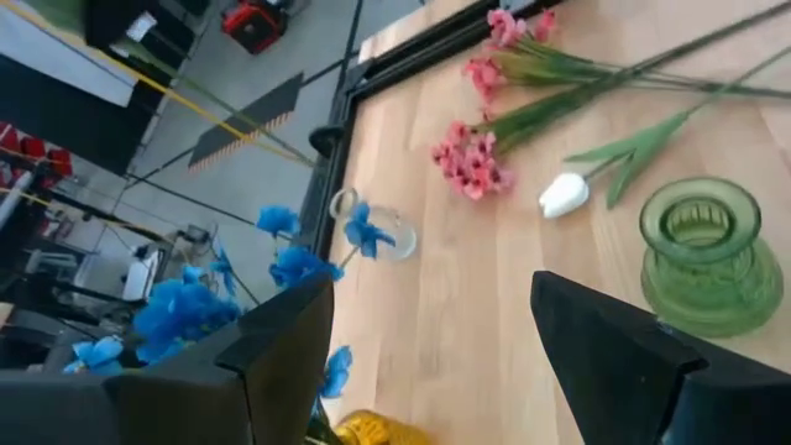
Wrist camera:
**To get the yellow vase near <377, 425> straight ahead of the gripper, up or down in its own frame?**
down

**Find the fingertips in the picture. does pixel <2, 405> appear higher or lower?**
lower

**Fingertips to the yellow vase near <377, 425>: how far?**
26.4 cm

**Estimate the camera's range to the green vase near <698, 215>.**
20.9 cm

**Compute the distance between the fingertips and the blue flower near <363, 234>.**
13.1 cm

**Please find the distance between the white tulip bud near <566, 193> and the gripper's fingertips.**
30.5 cm

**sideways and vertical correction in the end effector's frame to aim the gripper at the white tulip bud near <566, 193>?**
14.6 cm to the right, then 4.3 cm down

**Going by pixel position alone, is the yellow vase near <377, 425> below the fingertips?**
yes

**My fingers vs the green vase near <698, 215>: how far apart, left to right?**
14.8 cm to the right

